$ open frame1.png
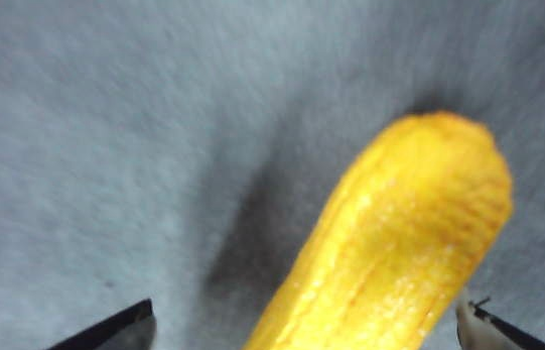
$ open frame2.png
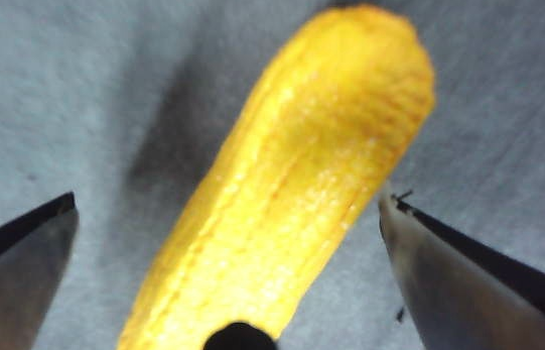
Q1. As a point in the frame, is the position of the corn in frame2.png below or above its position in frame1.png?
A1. above

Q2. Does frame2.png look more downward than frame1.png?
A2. yes

